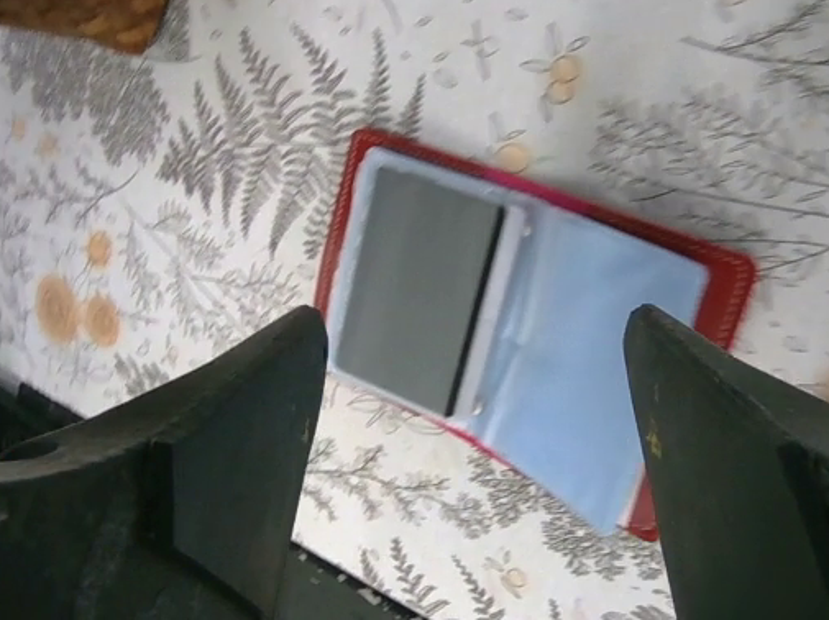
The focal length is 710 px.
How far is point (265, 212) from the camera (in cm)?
31.6
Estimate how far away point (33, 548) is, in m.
0.05
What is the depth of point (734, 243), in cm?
22.4
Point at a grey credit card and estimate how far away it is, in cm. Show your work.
Pixel: (429, 235)
Edges: (387, 391), (442, 186)
Span in pixels = sqrt((442 - 387)^2 + (391 - 186)^2) = 212 px
Real span ≈ 8.4 cm
Depth = focal length * real span / span in pixels = 710 * 8.4 / 212 = 28.1 cm
